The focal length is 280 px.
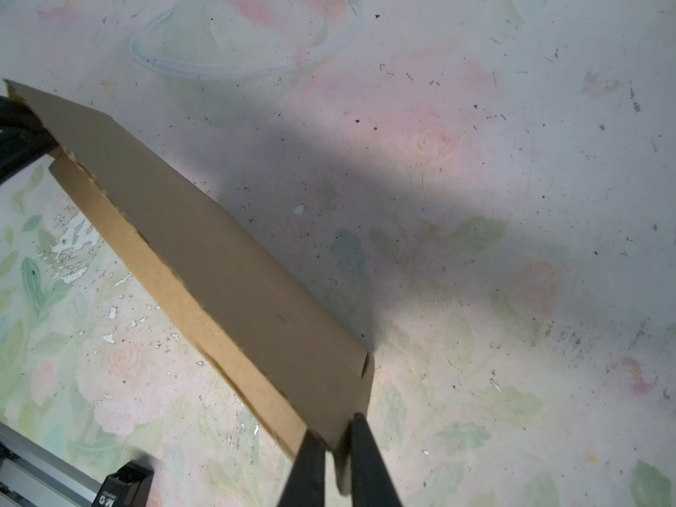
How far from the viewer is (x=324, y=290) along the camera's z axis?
0.272 metres

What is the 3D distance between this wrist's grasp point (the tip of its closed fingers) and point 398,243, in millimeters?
197

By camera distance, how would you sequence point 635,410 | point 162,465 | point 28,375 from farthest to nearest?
point 28,375, point 162,465, point 635,410

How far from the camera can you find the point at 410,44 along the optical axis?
0.302m

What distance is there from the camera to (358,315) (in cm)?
26.4

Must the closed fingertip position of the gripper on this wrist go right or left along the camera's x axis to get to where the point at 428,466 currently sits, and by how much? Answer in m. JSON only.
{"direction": "right", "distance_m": 0.078}

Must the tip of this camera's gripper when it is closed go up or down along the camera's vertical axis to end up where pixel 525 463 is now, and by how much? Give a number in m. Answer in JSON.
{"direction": "down", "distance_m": 0.105}

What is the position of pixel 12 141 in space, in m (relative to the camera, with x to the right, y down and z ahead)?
(-0.157, -0.050, 0.138)

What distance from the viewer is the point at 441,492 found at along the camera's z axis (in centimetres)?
23.1

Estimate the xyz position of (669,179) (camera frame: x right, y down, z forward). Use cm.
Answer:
(28.0, -5.9, 24.8)

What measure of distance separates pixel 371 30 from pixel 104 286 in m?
0.384

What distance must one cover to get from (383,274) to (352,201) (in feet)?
0.240

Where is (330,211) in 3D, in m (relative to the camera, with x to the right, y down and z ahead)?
(-0.008, -0.038, 0.284)

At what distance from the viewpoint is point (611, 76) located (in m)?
0.269

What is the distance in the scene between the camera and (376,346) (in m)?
0.257

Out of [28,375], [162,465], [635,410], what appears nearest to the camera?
[635,410]

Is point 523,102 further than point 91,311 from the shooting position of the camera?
No

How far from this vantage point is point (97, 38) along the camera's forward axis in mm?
362

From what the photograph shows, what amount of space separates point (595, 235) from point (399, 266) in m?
0.166

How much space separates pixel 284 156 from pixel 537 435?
1.065 ft

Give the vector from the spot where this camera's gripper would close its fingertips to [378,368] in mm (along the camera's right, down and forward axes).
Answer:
(39, 43, 161)

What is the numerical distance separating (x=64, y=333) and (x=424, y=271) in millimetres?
385

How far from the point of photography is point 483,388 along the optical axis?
0.788 ft

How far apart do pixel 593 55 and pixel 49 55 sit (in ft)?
2.011

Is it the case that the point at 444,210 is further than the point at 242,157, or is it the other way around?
the point at 242,157

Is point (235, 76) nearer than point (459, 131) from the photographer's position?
No

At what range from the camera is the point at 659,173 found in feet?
0.821
